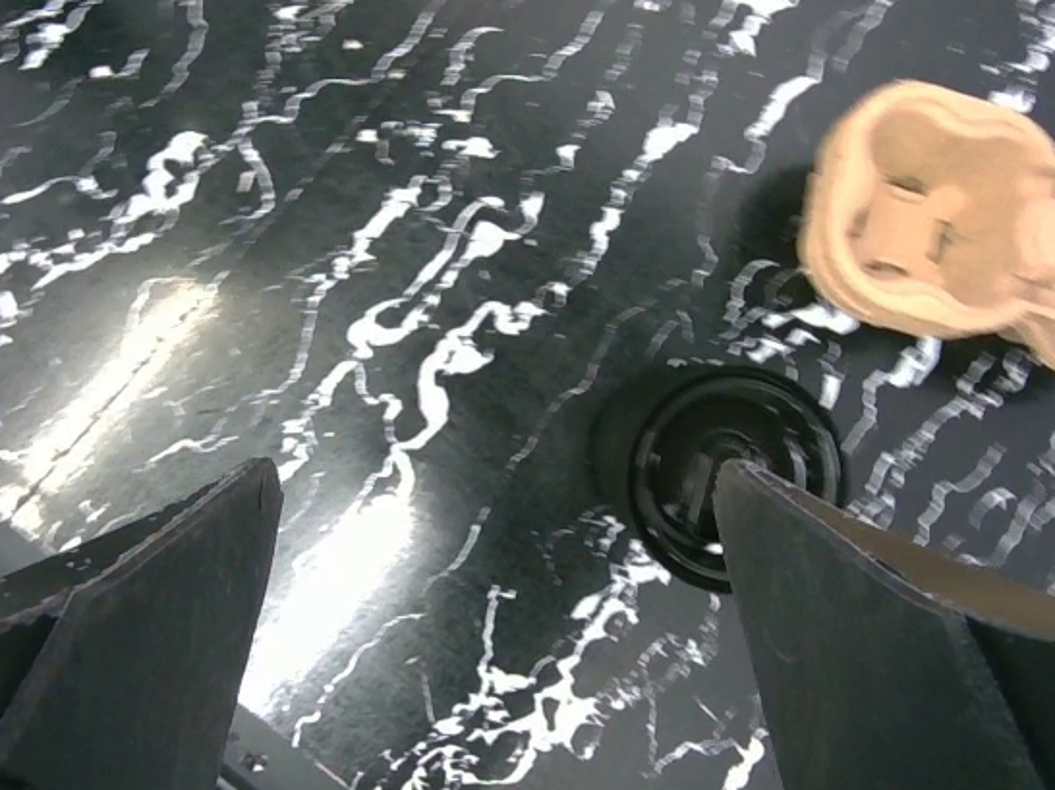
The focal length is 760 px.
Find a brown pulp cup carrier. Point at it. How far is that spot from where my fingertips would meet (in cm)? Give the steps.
Where the fingertips would meet: at (495, 476), depth ≈ 14.9 cm
Brown pulp cup carrier: at (953, 225), depth ≈ 37.4 cm
Forward = object depth - fingertip depth = 37.4 - 14.9 = 22.5 cm
Right of the fingertips ≈ 22.6 cm
Down from the fingertips ≈ -9.5 cm
Straight-line distance = √(forward² + right² + down²) = √(22.5² + 22.6² + (-9.5)²) = 33.3 cm
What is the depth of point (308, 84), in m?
0.39
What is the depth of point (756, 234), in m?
0.40
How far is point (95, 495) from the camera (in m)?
0.37
